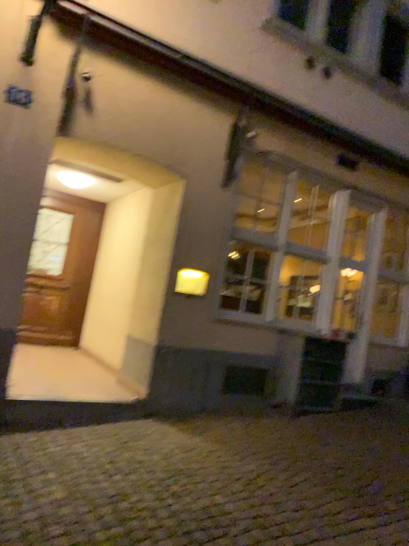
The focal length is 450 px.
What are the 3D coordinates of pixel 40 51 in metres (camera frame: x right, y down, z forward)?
(-1.47, -1.94, 4.07)

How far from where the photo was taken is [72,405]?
4293 mm

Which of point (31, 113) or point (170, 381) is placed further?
point (170, 381)

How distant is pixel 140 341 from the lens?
187 inches

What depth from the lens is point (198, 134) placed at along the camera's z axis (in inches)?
192

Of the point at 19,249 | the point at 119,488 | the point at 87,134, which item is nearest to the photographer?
the point at 119,488

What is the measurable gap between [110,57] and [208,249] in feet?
7.06

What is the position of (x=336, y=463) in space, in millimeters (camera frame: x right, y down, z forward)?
(1079, 1588, 3684)

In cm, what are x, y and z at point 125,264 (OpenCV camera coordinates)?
(-85, -3, 491)

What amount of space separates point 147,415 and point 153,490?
5.77ft

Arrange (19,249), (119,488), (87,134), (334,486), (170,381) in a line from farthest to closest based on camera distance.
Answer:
(170,381) → (87,134) → (19,249) → (334,486) → (119,488)

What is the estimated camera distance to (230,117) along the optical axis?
4.95m

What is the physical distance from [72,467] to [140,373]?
5.33 feet

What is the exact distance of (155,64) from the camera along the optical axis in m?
4.59

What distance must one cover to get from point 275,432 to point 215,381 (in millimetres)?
878

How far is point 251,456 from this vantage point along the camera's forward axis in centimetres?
365

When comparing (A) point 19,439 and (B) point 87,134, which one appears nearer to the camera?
(A) point 19,439

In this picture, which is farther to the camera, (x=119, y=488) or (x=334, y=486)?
(x=334, y=486)

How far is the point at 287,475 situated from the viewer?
11.0 feet

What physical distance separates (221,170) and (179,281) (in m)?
1.30

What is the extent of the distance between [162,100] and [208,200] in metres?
1.14

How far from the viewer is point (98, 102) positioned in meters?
4.39

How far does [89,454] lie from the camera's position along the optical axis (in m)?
3.38
